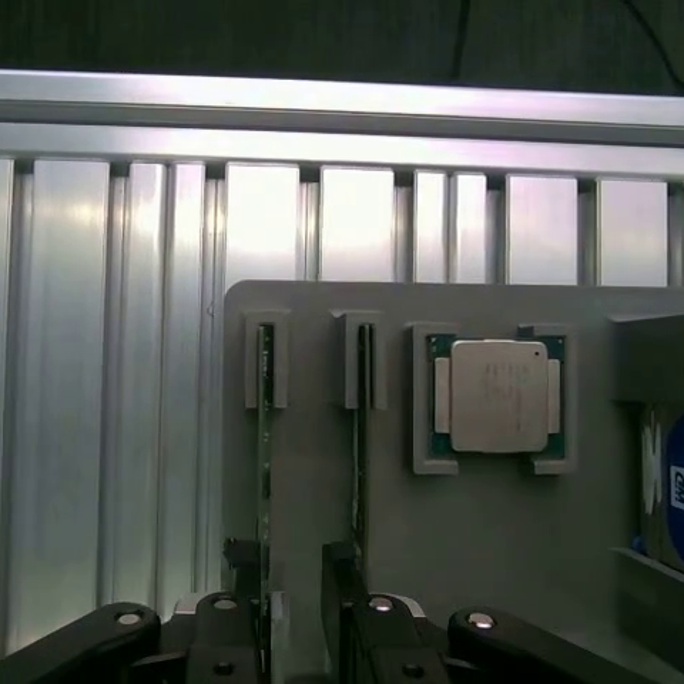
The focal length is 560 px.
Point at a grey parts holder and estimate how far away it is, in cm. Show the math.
Pixel: (513, 533)
Opposite edges: (224, 480), (640, 483)
Apparent size = √((640 − 224)² + (483 − 480)²) = 416 px
Physical size ≈ 17.0 cm
Distance from the camera = focal length × physical size / apparent size = 560 × 17.0 / 416 = 22.9 cm
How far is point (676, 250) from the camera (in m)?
0.24
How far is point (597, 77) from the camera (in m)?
1.13
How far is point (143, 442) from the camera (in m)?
0.23
